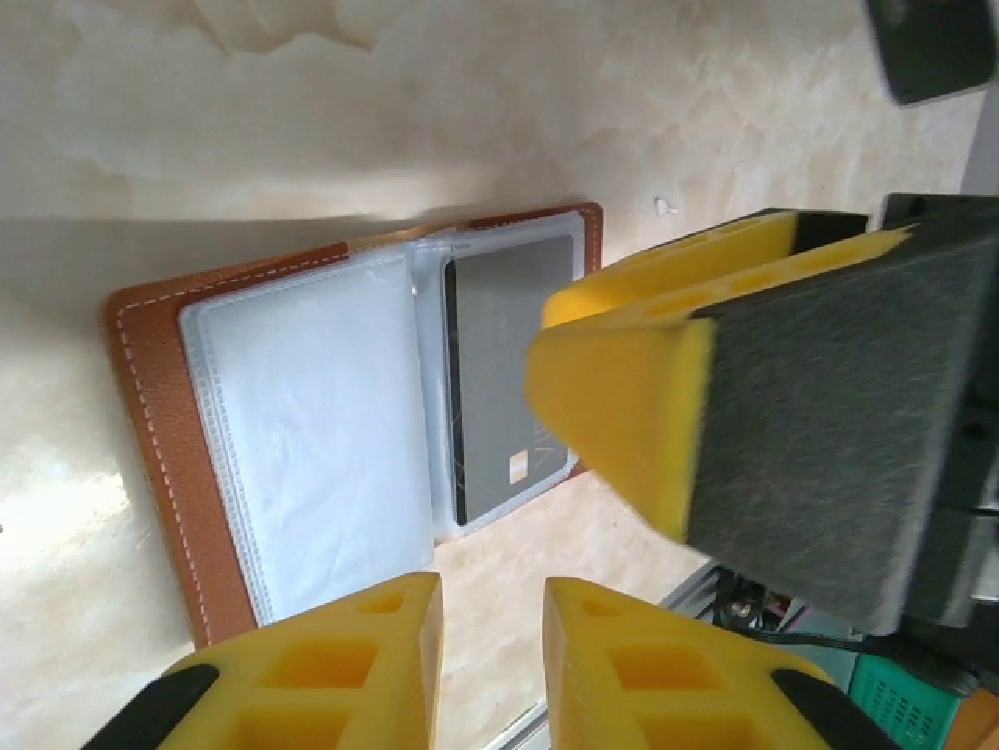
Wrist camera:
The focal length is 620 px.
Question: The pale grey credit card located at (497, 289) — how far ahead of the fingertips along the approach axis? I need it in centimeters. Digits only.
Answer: 10.5

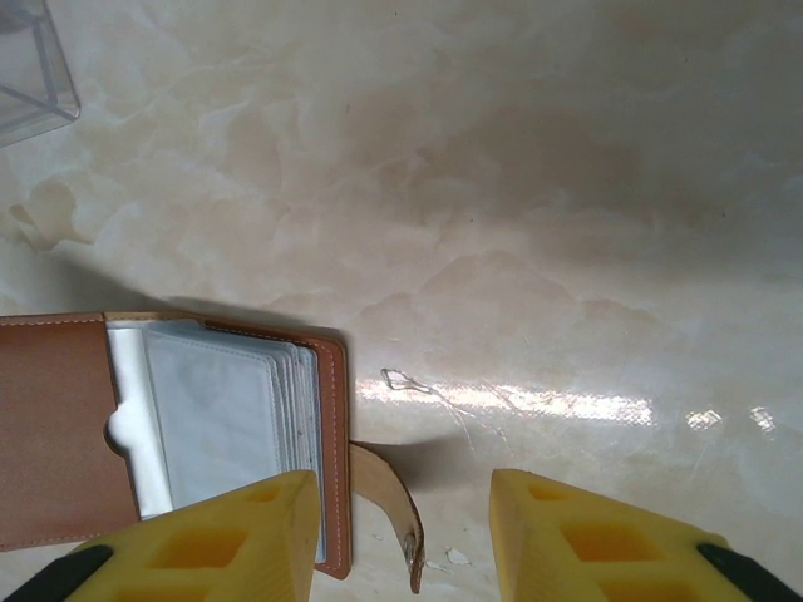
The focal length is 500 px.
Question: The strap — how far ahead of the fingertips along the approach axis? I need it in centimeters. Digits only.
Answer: 6.5

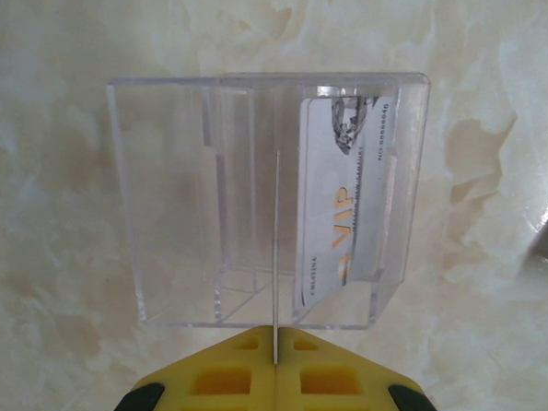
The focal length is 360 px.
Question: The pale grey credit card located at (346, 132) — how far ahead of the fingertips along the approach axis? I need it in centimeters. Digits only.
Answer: 7.5

